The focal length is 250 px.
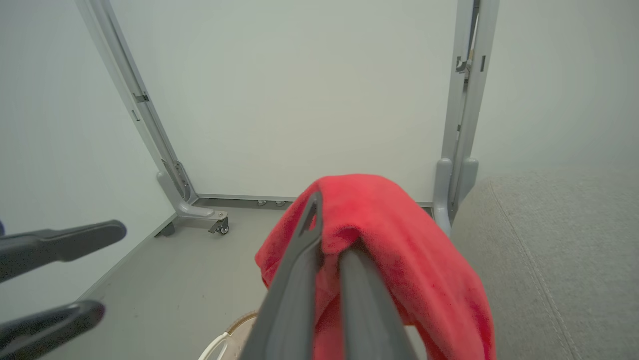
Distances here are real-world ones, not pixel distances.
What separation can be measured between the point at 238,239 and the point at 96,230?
2.656ft

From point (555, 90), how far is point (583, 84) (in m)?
0.056

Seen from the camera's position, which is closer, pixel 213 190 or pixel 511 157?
pixel 511 157

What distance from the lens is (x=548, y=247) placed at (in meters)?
0.279

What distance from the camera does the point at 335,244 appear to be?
7.6 centimetres

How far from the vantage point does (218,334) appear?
1.936 ft

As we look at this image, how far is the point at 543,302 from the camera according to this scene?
0.242 m

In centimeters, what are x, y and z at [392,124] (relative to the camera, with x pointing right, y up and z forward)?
(20.7, 15.2, 68.5)

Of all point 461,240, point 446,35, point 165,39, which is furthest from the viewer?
point 165,39

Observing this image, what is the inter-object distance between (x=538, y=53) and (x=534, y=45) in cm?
2.0

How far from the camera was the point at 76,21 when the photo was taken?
0.600m

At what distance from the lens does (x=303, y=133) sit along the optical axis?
2.526 feet

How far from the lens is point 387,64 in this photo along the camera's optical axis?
614 mm

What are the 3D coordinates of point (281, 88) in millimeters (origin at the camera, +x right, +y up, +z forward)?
(-107, 264, 713)

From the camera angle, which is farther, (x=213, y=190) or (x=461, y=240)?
(x=213, y=190)

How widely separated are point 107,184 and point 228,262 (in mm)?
421

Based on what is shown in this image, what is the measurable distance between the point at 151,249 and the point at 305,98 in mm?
789

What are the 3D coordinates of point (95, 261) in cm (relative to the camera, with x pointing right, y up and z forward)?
(-63.0, -23.2, 67.0)

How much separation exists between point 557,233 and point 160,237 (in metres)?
1.143

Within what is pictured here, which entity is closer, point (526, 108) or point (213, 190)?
point (526, 108)

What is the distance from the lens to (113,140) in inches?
27.94

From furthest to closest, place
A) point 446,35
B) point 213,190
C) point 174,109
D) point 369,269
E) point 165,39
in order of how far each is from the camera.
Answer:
point 213,190, point 174,109, point 165,39, point 446,35, point 369,269

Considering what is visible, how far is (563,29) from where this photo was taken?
0.488 meters
